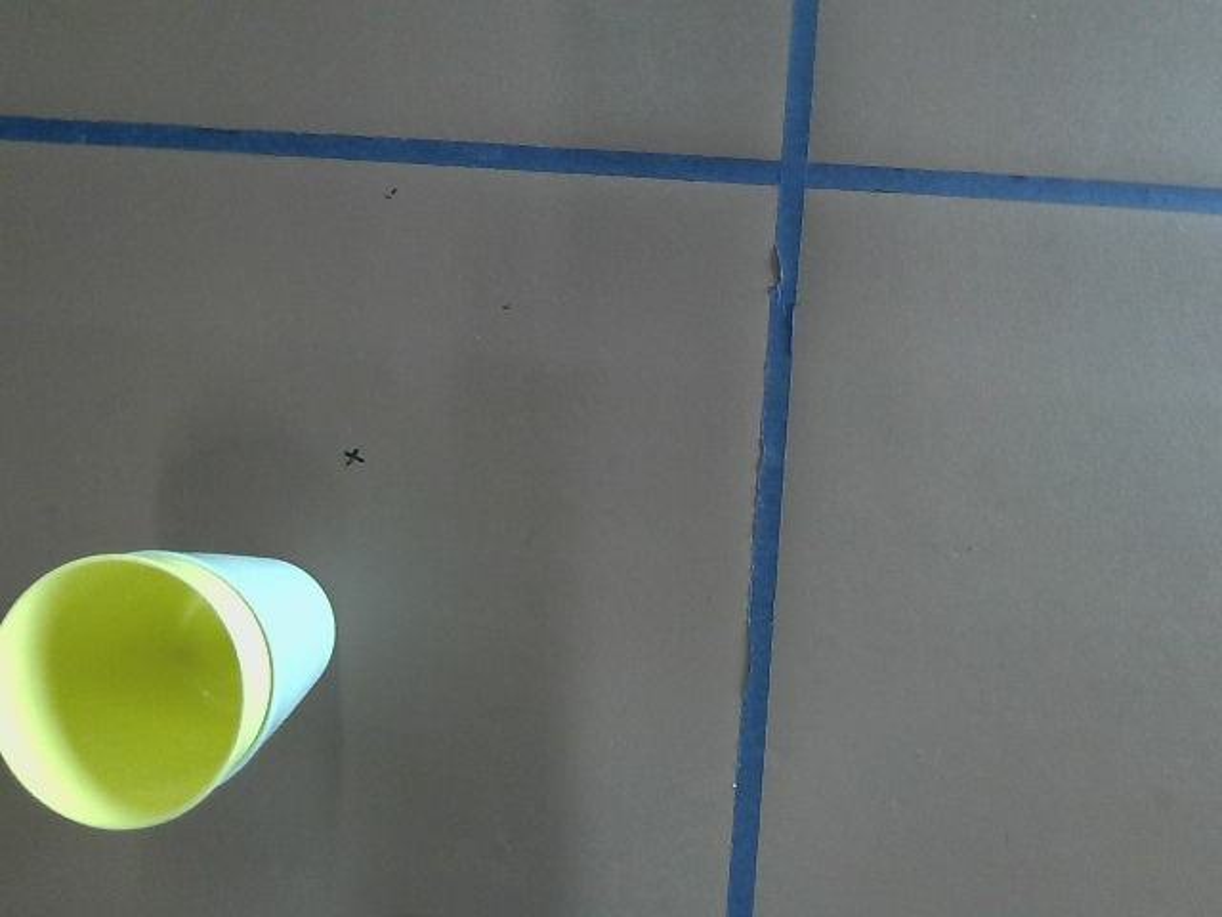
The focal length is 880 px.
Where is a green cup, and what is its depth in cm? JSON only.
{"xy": [155, 663], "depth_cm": 32.6}
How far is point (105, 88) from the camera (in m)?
0.356
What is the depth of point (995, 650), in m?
0.345
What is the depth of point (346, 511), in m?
0.351
